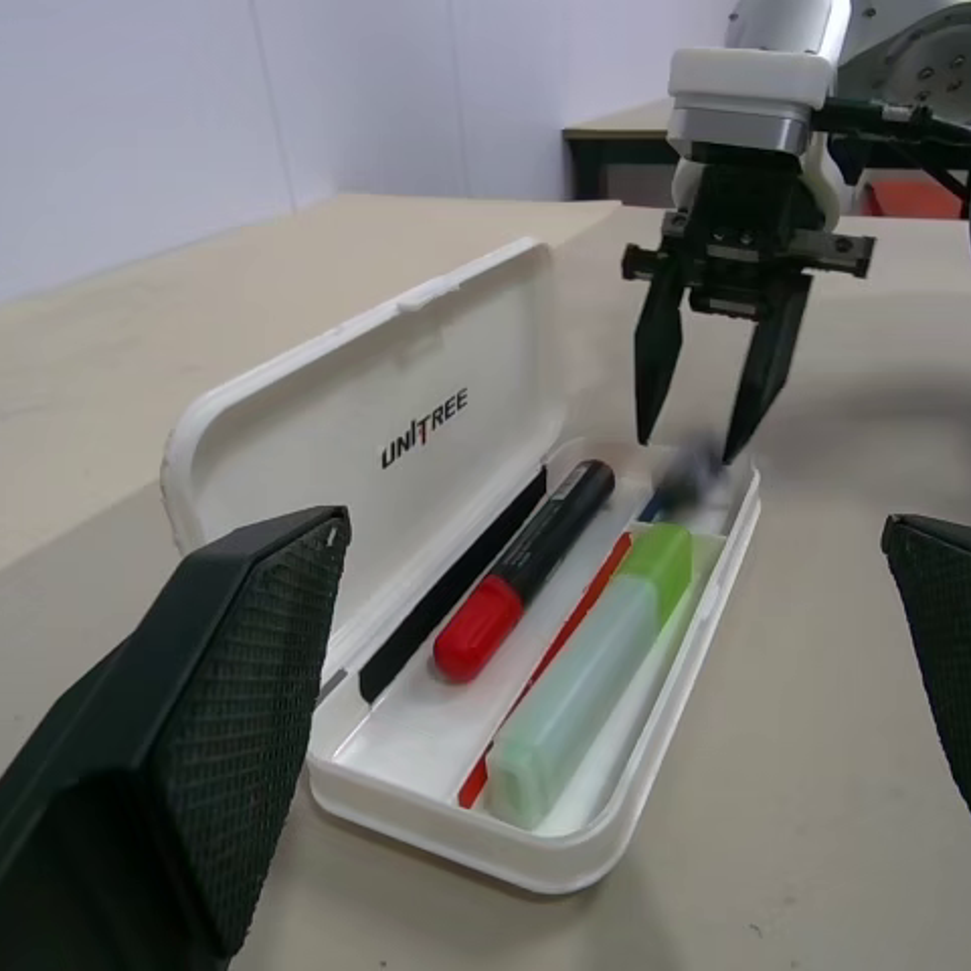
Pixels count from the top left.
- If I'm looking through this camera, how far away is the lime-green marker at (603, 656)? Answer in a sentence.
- The estimated depth of the lime-green marker at (603, 656) from the camera is 8.7 inches.
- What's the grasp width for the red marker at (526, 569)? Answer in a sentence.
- The span of the red marker at (526, 569) from edge to edge is 0.7 inches.
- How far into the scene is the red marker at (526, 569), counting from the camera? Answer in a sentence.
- Measured from the camera, the red marker at (526, 569) is 10.5 inches away.
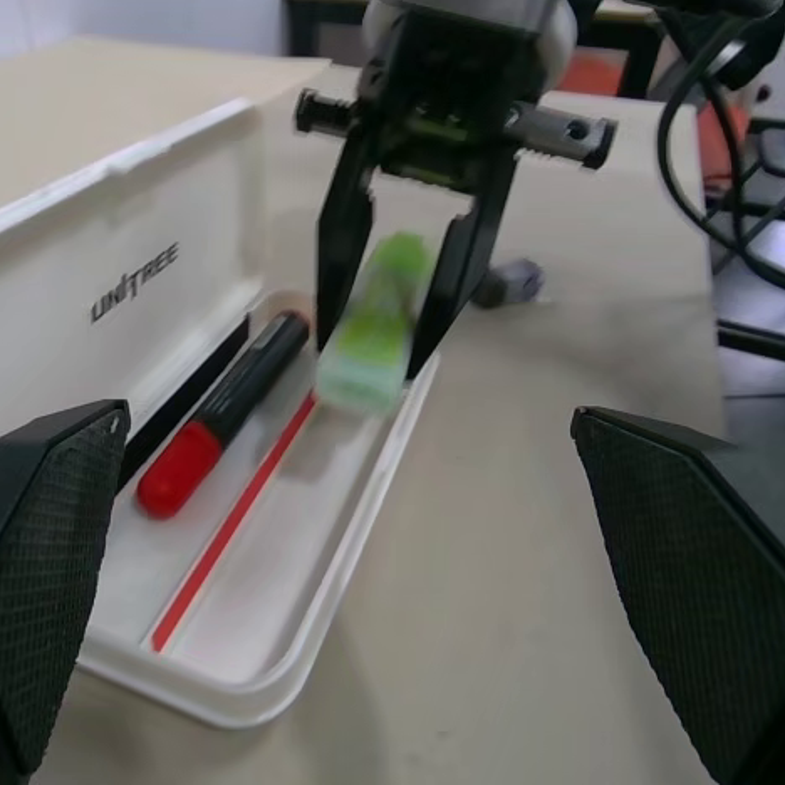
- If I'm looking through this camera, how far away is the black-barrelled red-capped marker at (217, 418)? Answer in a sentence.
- The estimated depth of the black-barrelled red-capped marker at (217, 418) from the camera is 9.4 inches.
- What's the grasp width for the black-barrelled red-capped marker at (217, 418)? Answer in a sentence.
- The span of the black-barrelled red-capped marker at (217, 418) from edge to edge is 0.7 inches.
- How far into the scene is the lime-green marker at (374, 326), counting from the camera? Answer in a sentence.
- Measured from the camera, the lime-green marker at (374, 326) is 8.9 inches away.
